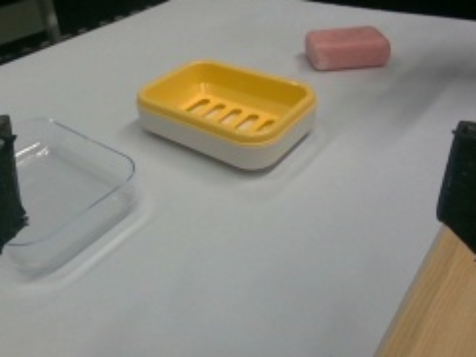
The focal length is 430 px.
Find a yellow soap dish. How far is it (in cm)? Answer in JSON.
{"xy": [233, 112], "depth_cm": 36.4}
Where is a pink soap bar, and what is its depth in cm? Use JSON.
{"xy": [342, 48], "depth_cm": 42.7}
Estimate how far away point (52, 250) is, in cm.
25.1
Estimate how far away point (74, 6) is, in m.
1.922
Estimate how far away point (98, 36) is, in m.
0.594
